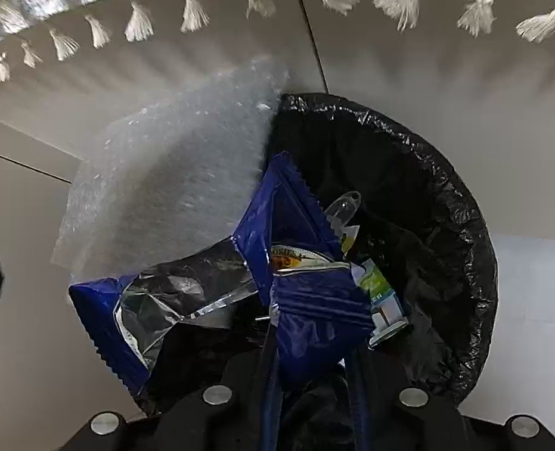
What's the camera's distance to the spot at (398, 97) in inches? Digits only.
9.3
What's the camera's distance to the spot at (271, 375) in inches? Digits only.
3.3
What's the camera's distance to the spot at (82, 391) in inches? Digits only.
22.8
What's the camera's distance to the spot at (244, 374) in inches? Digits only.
3.4
